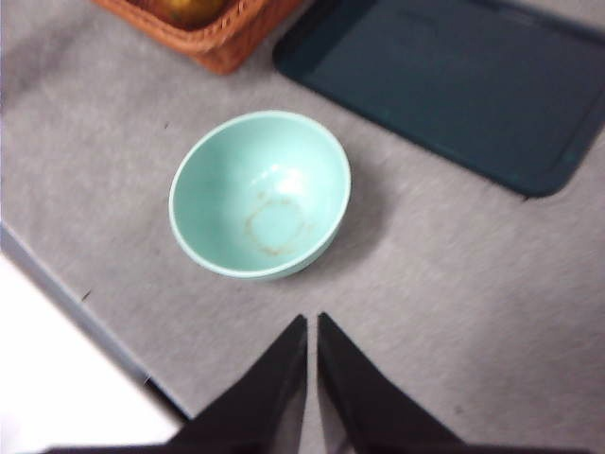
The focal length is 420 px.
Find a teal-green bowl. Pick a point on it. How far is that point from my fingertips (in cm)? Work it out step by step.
Where the fingertips would meet: pixel (313, 328), depth ≈ 12.3 cm
Teal-green bowl: pixel (261, 188), depth ≈ 32.7 cm
Ahead = object depth − fingertip depth = 32.7 − 12.3 = 20.4 cm
Right of the fingertips ≈ -3.8 cm
Down from the fingertips ≈ -5.8 cm
Total distance = √(ahead² + right² + down²) = √(20.4² + (-3.8)² + (-5.8)²) = 21.5 cm
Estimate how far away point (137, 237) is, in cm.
34.0
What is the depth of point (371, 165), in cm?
33.6
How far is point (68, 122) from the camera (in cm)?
40.2
